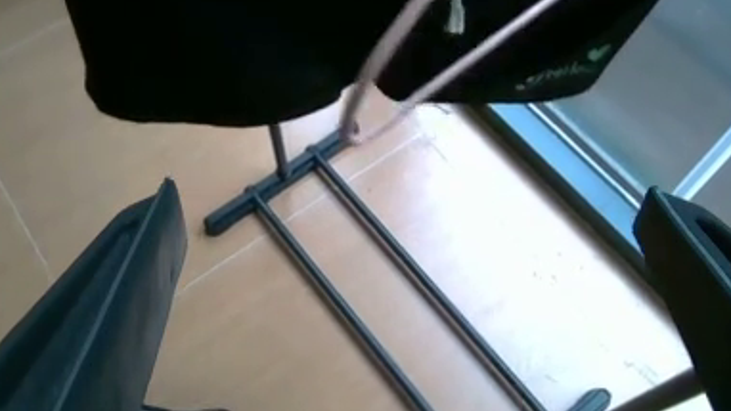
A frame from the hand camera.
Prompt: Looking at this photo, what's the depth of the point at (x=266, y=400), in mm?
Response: 1147 millimetres

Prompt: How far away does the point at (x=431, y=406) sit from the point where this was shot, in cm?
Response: 114.5 centimetres

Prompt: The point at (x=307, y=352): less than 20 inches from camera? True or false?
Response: false

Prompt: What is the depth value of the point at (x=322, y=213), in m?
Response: 1.339 metres

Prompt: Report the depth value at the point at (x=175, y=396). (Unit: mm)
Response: 1149 millimetres

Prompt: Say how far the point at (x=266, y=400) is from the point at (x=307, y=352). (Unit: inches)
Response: 4.6 inches

